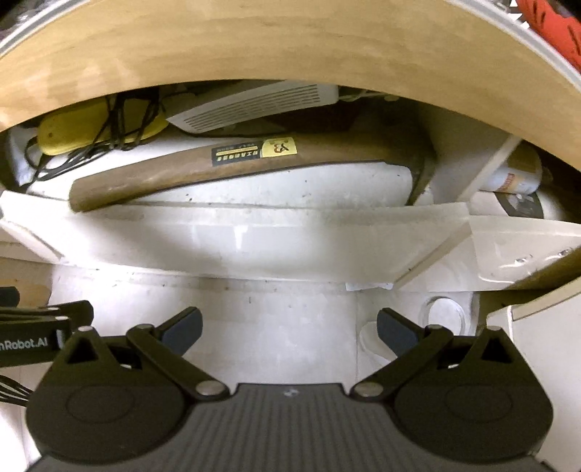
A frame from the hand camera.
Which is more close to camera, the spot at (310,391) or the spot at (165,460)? The nearer one is the spot at (165,460).
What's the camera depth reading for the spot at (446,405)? Estimated at 4.4 cm.
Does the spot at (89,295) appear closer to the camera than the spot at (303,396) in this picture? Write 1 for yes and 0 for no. 0
